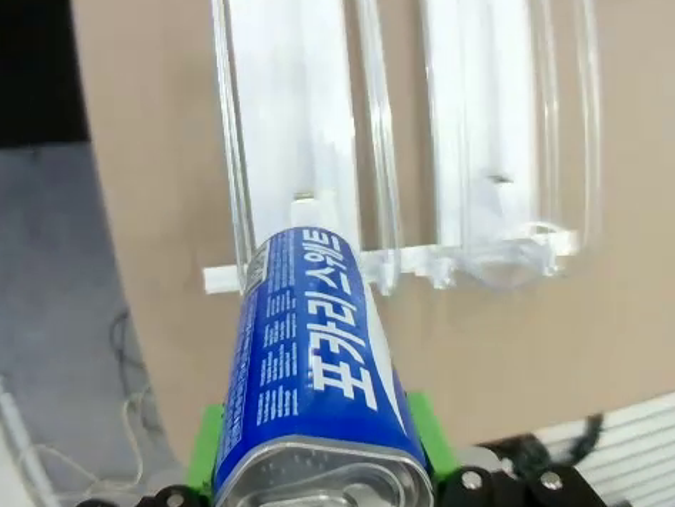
Prompt: Can you tell me whether the spot at pixel (534, 49) or the blue can near (314, 386) is closer to the camera?
Response: blue can near (314, 386)

Prompt: The spot at pixel (463, 50) further away than the spot at pixel (79, 349)? Yes or no?
Response: No.

Prompt: Is the spot at pixel (545, 72) more remote from the camera than the spot at pixel (50, 154)? Yes or no?
Response: No.

Prompt: How far are the spot at pixel (130, 86) and the blue can near (314, 386) from each other? (in centimetres) Digits only.
Response: 24.9

Prompt: quick q: the spot at pixel (534, 189) under 54 centimetres from the cam? Yes or no?
Response: Yes.

